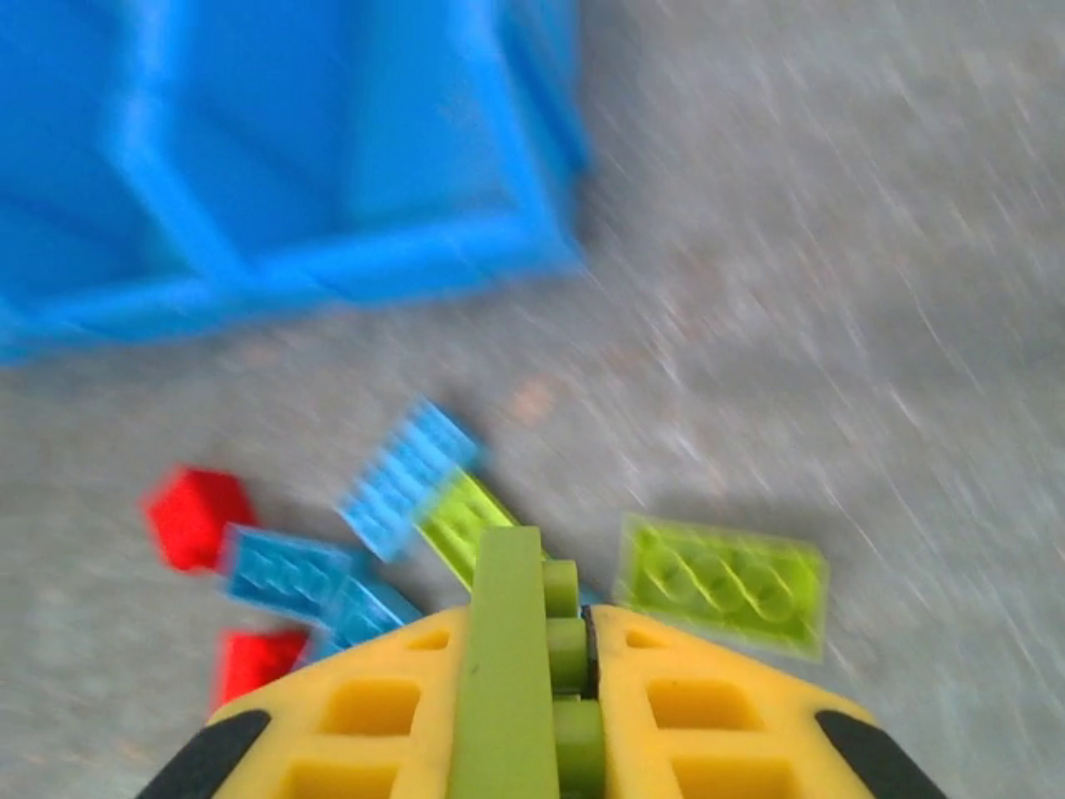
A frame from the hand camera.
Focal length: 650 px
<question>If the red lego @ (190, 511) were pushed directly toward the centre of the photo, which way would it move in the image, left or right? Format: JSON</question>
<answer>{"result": "right"}</answer>
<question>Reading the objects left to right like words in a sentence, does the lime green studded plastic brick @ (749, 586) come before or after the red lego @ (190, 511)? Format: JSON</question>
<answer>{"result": "after"}</answer>
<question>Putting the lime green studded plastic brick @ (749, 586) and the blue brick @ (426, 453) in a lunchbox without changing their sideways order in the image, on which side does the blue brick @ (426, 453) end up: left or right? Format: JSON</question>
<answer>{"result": "left"}</answer>
